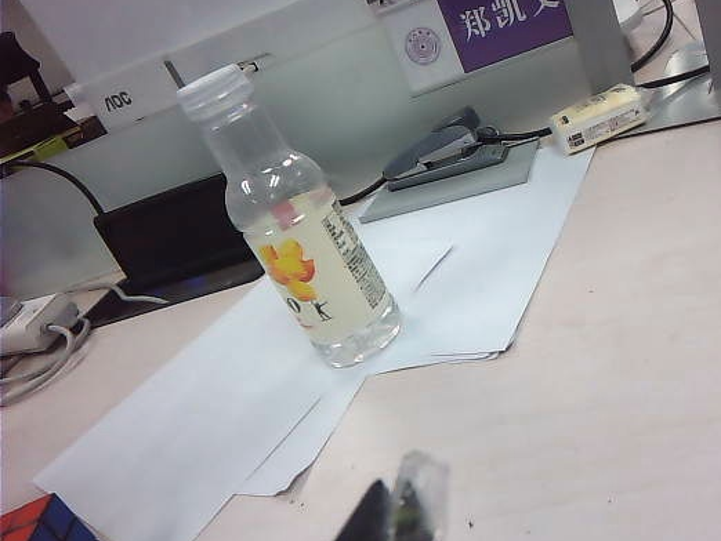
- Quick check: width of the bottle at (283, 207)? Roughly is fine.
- Maybe 6 centimetres.
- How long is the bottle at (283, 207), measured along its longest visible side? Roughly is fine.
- 20 centimetres or so.
